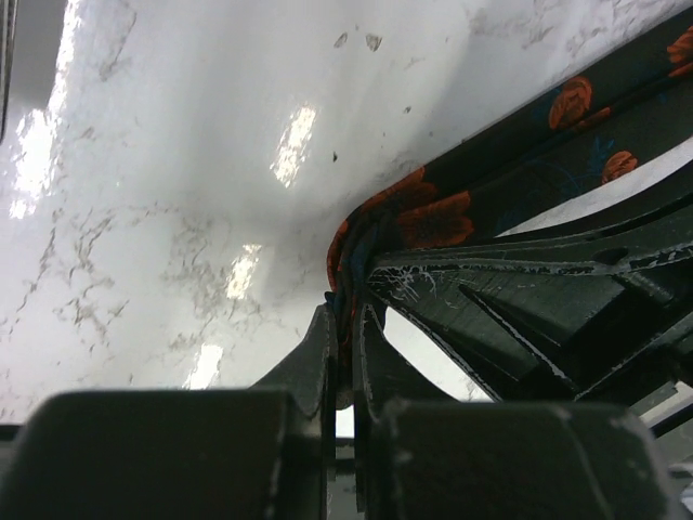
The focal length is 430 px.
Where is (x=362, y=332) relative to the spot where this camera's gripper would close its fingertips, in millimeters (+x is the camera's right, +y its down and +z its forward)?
(4, 0, -37)

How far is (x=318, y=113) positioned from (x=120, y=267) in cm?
8.9

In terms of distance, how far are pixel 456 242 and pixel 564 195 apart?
5.9 cm

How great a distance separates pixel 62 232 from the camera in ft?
0.449

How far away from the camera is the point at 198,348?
0.178 meters

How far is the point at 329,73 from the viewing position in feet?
0.469

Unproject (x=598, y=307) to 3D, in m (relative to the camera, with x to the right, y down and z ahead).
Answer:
(0.077, 0.014, 0.133)

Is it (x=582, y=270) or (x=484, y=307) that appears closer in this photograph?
(x=582, y=270)

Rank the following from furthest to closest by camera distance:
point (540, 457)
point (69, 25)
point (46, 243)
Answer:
point (46, 243), point (69, 25), point (540, 457)

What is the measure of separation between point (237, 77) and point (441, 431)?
0.132m

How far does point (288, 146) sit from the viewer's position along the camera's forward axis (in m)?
0.150

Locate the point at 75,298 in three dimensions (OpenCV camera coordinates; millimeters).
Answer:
(-98, 13, 149)

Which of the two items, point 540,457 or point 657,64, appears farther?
point 657,64

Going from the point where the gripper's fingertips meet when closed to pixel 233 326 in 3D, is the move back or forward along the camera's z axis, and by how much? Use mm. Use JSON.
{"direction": "forward", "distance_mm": 29}

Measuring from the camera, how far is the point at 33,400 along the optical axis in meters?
0.162

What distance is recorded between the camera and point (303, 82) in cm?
14.2

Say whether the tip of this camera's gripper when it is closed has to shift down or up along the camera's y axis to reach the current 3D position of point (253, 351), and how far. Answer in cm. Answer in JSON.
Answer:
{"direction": "down", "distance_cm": 2.1}

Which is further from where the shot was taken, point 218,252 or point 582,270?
point 218,252

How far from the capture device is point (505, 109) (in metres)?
0.175

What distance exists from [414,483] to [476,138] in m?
0.166

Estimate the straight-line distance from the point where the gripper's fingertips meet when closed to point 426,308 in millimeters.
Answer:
29

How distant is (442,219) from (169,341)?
12.2cm

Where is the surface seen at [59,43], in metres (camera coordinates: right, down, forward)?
(-0.080, -0.059, 0.114)

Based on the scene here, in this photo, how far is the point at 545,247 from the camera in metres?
0.136

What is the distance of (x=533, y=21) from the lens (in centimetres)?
16.0

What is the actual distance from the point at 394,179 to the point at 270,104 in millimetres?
57

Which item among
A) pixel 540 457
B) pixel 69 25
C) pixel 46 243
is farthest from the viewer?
pixel 46 243
